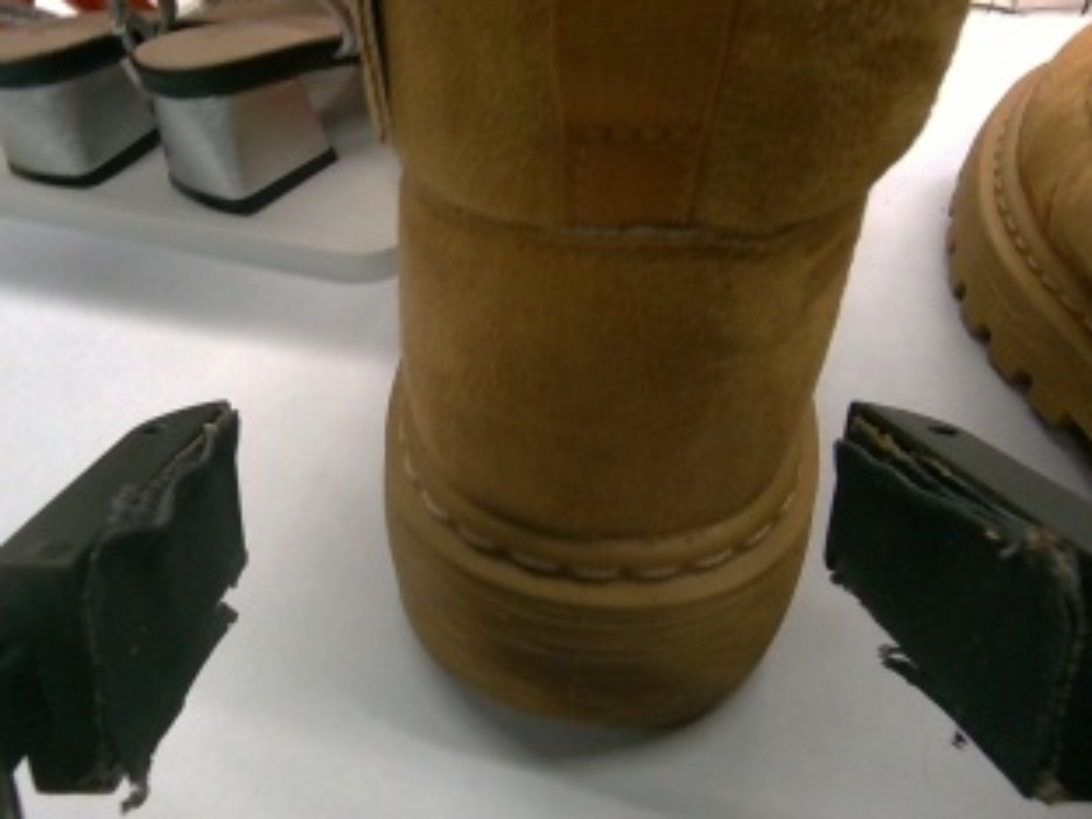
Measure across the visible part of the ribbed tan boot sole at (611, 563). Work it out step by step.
Physical size ~ 7.2 cm
Edge pixels: (393, 549), (794, 576)
Size in pixels = sqrt((794 - 393)**2 + (576 - 549)**2) = 402 px
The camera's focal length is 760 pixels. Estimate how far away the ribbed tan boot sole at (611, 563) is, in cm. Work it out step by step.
Depth = focal length * physical size / size in pixels = 760 * 7.2 / 402 = 13.6 cm
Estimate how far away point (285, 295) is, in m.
0.260
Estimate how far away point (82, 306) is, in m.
0.267
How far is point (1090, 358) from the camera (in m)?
0.167
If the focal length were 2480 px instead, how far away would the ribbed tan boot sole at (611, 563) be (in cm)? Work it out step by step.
Depth = focal length * physical size / size in pixels = 2480 * 7.2 / 402 = 44.4 cm
